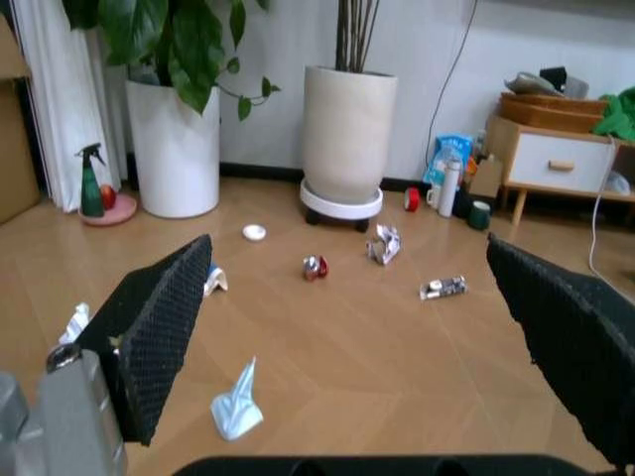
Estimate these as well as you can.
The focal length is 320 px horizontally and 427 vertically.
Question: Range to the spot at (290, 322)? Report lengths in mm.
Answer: Maybe 940 mm.

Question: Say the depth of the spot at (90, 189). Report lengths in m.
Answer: I'd say 1.254 m.

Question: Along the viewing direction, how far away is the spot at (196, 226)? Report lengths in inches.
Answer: 52.8 in, roughly.

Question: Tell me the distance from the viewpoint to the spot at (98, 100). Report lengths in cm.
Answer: Somewhere near 130.5 cm.

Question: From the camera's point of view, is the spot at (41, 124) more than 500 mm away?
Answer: Yes

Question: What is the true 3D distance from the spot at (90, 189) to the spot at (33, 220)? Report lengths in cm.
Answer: Approximately 24.1 cm.

